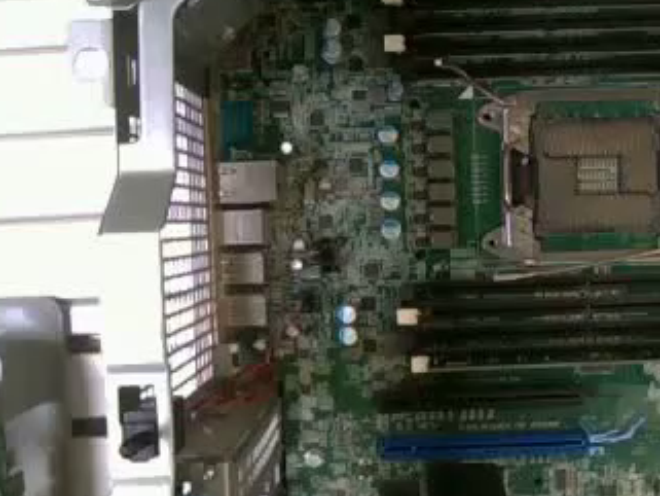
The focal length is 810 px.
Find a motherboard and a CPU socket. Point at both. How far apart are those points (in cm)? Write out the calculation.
Motherboard: at (576, 231), depth ≈ 35.3 cm
CPU socket: at (599, 161), depth ≈ 35.4 cm
Gap in the image plane ≈ 3.2 cm
Depth gap = 35.4 − 35.3 = 0.1 cm
Distance = √(gap in the image plane² + depth gap²) = √(3.2² + 0.1²) = 3.2 cm
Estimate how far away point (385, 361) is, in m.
0.36
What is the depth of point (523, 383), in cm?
35.8
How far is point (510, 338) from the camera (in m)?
0.35
